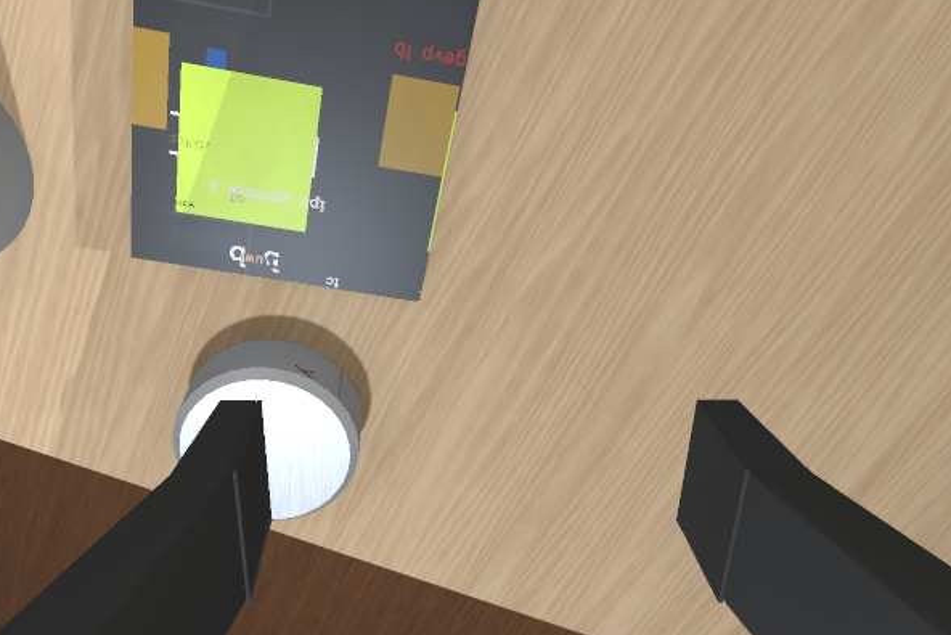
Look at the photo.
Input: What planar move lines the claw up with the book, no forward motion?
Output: Left: 5.1 centimetres, then up: 2.3 centimetres.
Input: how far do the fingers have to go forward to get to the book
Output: About 22.5 centimetres.
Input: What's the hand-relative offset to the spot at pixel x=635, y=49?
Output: Right: 8.0 centimetres, then up: 4.0 centimetres, then forward: 24.1 centimetres.
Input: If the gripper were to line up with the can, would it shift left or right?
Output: Left.
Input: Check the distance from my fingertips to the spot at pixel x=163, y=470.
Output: About 32.8 centimetres.
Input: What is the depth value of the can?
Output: About 35.6 centimetres.
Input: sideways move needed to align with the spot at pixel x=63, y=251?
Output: Left: 16.1 centimetres.
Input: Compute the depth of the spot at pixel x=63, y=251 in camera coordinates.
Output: About 35.3 centimetres.
